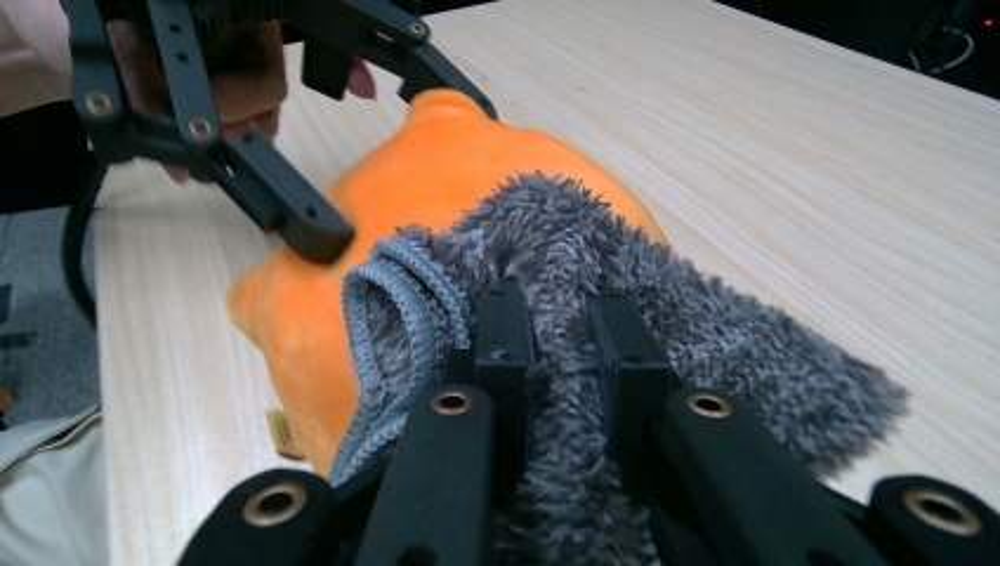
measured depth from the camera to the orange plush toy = 5.8 inches
